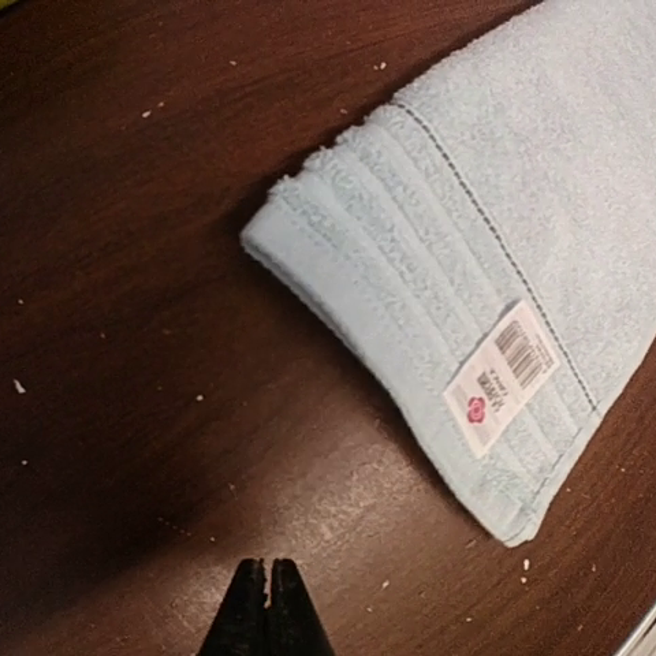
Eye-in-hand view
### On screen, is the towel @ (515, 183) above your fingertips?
Yes.

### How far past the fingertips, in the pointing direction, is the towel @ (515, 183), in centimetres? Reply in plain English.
The forward distance from the fingertips along the tool axis to the towel @ (515, 183) is 9.7 cm.

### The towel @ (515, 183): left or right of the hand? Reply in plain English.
Measured against the claw, the towel @ (515, 183) lies right.

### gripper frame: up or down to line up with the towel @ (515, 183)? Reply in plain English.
For pointing at the towel @ (515, 183), the required vertical shift in the end effector's frame is up.

